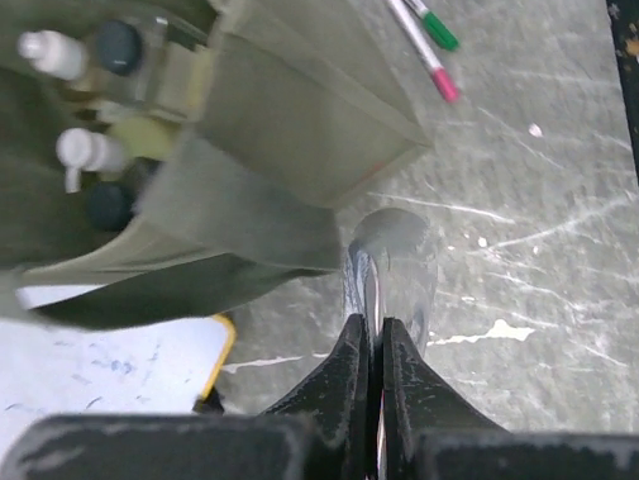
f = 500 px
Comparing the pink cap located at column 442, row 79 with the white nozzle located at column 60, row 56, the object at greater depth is the pink cap.
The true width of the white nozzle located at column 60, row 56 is 3 cm.
